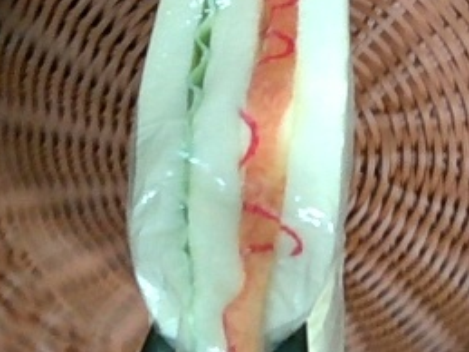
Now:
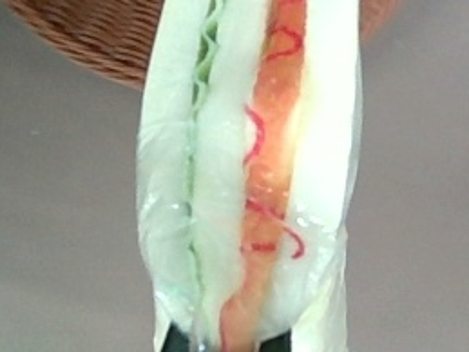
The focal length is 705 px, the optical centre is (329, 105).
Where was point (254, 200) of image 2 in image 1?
moved
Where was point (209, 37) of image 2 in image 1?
moved
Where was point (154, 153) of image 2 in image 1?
moved
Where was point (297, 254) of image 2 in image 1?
moved
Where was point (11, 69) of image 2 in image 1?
out of view
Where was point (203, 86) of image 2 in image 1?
moved
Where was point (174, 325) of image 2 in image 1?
on the gripper
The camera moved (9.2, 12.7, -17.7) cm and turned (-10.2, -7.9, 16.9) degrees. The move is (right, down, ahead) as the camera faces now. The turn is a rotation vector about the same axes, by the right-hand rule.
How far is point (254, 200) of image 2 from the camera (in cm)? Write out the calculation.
In image 1: it moved, so can't triangulate
Depth: about 13.7 cm
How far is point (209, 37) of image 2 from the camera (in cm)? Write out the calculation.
In image 1: it moved, so can't triangulate
Depth: about 15.7 cm
